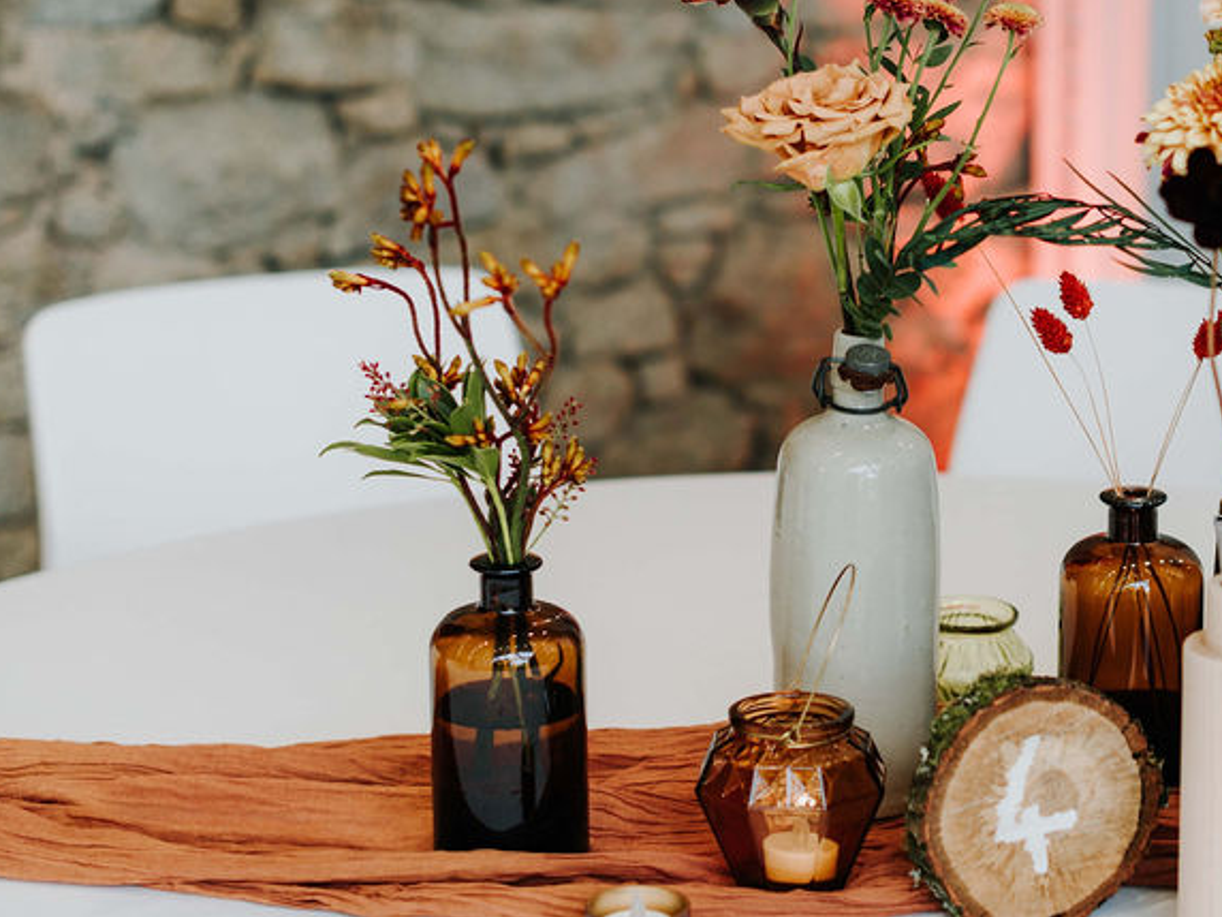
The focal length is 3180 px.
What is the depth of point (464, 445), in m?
1.428
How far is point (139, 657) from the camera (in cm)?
175.2
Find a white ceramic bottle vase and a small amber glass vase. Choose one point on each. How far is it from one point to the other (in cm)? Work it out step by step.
White ceramic bottle vase: pixel (885, 546), depth ≈ 150.5 cm
Small amber glass vase: pixel (509, 721), depth ≈ 145.6 cm
Difference in the image plane ≈ 18.8 cm
Depth difference = 150.5 − 145.6 = 4.9 cm
Straight-line distance = √(difference in the image plane² + depth difference²) = √(18.8² + 4.9²) = 19.4 cm
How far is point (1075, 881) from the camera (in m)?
1.426
